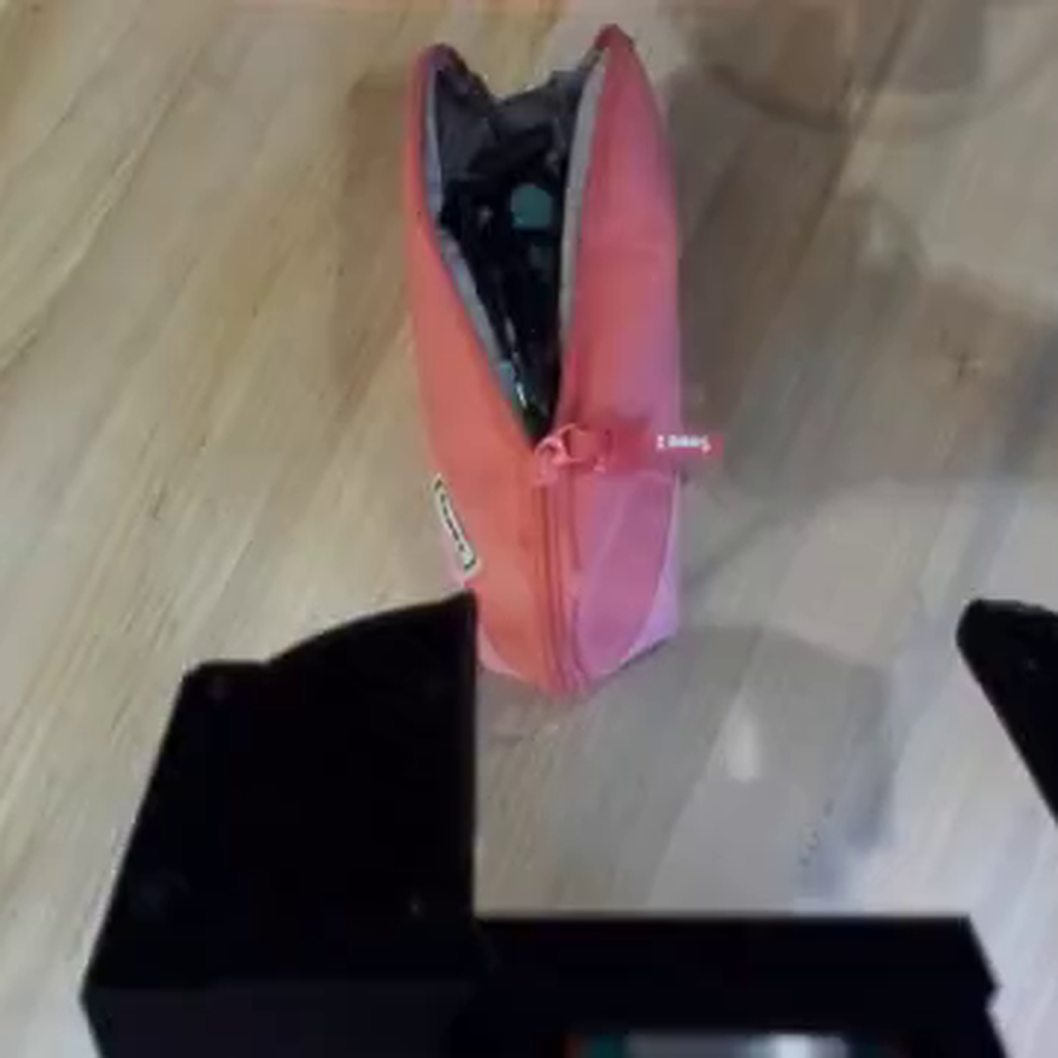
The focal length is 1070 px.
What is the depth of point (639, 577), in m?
0.366
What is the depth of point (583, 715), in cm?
40.8
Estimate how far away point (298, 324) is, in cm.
44.2
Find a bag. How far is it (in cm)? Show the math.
Location: (536, 166)
Edge pixels: (518, 95), (602, 677)
Span in the image = √((602 − 518)² + (677 − 95)²) = 588 px
Actual span ≈ 22.3 cm
Depth = focal length × actual span / span in the image = 1070 × 22.3 / 588 = 40.6 cm
